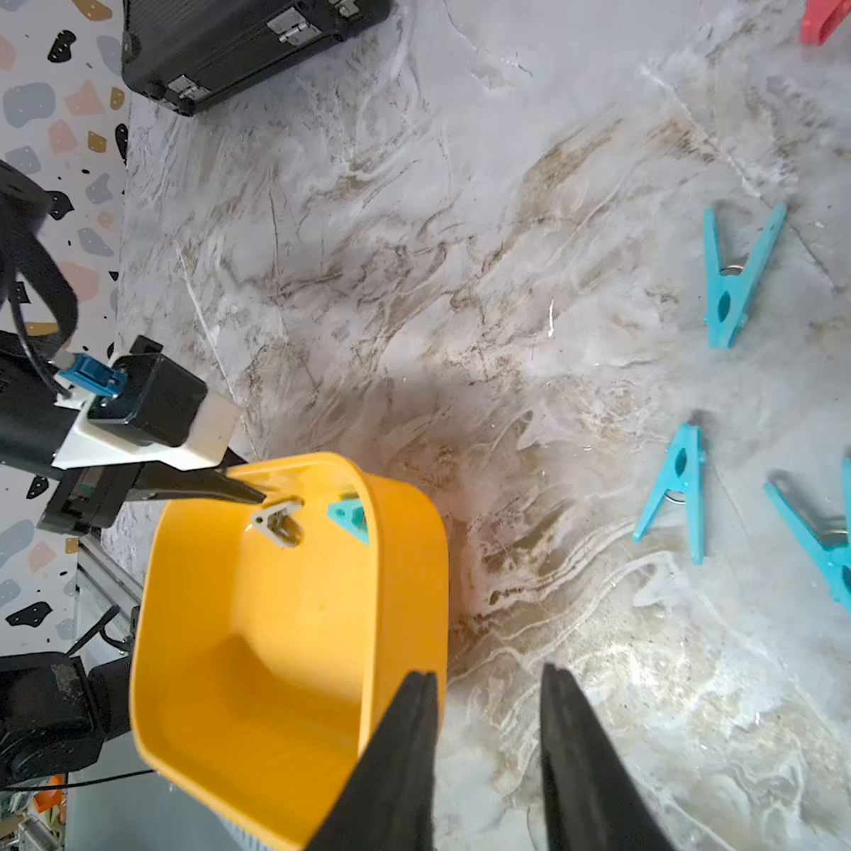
1. How far does the TCP still need to travel forward to reach the level of the edge-up teal clothespin at 728,288? In millimeters, please. Leave out the unit.
137
2. Which way should the end effector shift to line up with the edge-up teal clothespin at 728,288, left or right?
right
3. To get the edge-up teal clothespin at 728,288 straight ahead of the gripper, up or down in its camera view?
up
